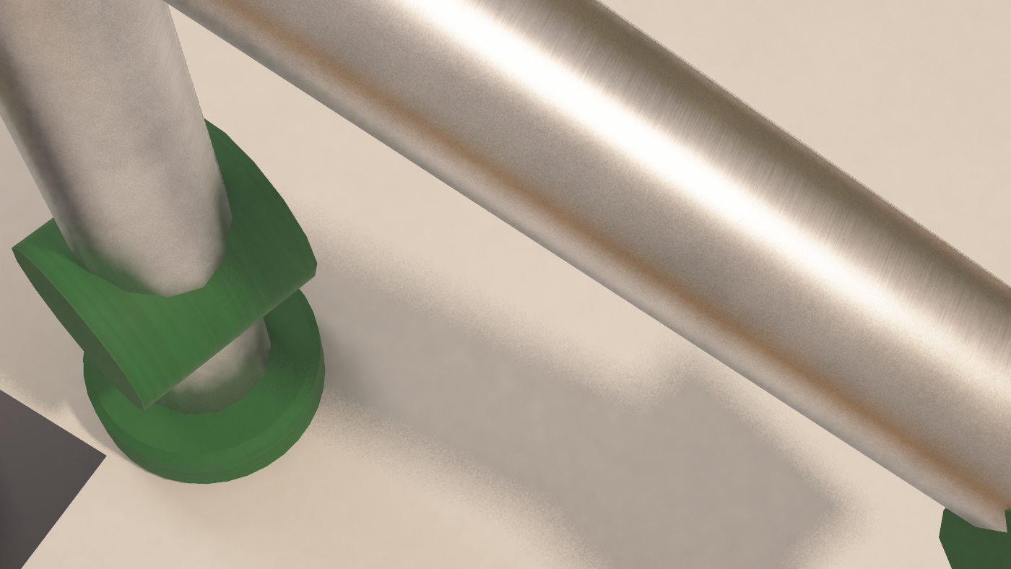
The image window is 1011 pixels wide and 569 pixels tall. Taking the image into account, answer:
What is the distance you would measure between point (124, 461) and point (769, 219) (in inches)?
17.32

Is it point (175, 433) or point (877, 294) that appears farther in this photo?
point (175, 433)

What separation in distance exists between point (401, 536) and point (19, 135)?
0.984ft

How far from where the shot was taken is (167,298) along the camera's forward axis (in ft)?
2.100

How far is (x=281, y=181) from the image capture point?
2.773 ft

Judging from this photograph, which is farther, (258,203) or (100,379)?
(100,379)

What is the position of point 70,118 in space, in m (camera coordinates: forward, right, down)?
(0.524, -0.140, -0.053)

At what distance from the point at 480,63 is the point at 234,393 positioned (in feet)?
1.209

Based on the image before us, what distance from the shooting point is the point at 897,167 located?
85.6 cm

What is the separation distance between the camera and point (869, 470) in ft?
2.570

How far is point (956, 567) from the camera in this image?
52.0 centimetres

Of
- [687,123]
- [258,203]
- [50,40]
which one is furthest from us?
[258,203]

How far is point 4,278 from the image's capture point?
2.686 ft

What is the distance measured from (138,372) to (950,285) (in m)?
0.332

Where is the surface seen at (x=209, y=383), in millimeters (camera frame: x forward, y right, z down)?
(722, -131, 44)

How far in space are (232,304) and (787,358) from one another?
283mm

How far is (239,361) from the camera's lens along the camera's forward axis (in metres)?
0.724

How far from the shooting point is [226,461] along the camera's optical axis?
0.747 m

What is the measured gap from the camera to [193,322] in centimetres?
64.9

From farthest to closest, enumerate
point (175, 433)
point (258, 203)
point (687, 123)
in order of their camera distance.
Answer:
1. point (175, 433)
2. point (258, 203)
3. point (687, 123)

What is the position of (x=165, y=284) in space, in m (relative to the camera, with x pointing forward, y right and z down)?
(0.631, -0.132, 0.000)

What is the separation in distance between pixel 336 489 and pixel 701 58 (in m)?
0.309
